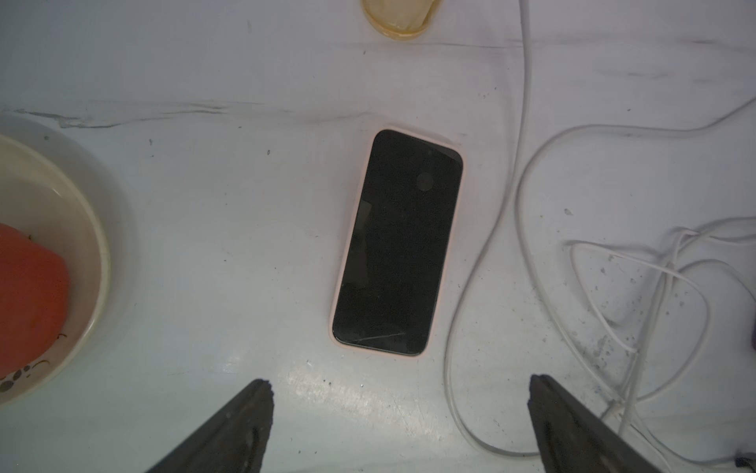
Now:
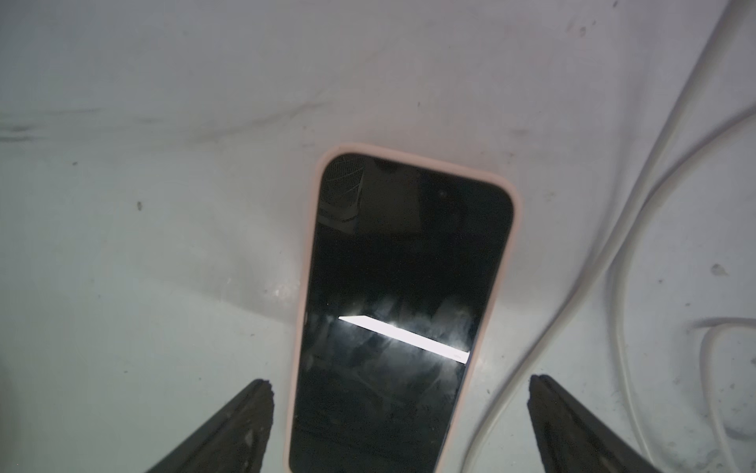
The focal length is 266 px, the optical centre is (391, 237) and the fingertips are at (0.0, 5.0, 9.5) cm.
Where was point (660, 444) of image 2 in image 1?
[568, 333]
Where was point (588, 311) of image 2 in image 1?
[507, 231]
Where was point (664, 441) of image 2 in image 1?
[569, 330]
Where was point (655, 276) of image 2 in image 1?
[538, 213]
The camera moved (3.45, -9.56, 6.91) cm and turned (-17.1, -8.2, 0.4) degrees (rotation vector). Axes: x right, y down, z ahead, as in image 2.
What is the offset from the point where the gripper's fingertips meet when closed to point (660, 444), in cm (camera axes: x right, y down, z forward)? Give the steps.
Same point in image 1: (568, 333)
Lens distortion: small
Without the rotation = (568, 333) rotated by (17.1, 8.2, -0.4) degrees = (616, 254)
Disparity in y = 254 - 444 = -190 px
Pixels from centre = 254 - 237 = 17 px
Depth = (focal length * move down - pixels from centre * move ahead) / disparity = (266 * (-9.56) - 17 * 6.91) / (-190) = (-2542.96 - 117.47) / (-190) = -2660.43 / (-190) = 14.0 cm
Right of the camera ~ 14.3 cm
Down from the camera ~ 10.3 cm
From the fingertips = (right, down, depth) - fingertips = (14.3, 10.3, 14.0) - (0.0, 5.0, 9.5) = (14.3, 5.3, 4.5) cm
Between the fingers? no
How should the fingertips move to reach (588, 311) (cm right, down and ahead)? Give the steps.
Same point in image 1: (507, 231)
Lens distortion: small
Without the rotation = (507, 231) rotated by (17.1, 8.2, -0.4) degrees = (564, 143)
Disparity in y = 143 - 311 = -168 px
Pixels from centre = 143 - 237 = -94 px
Depth = (focal length * move down - pixels from centre * move ahead) / disparity = (266 * (-9.56) - (-94) * 6.91) / (-168) = (-2542.96 - (-649.54)) / (-168) = -1893.42 / (-168) = 11.3 cm
Right of the camera ~ 8.4 cm
Down from the camera ~ 2.9 cm
From the fingertips = (right, down, depth) - fingertips = (8.4, 2.9, 11.3) - (0.0, 5.0, 9.5) = (8.4, -2.1, 1.8) cm
Between the fingers? no
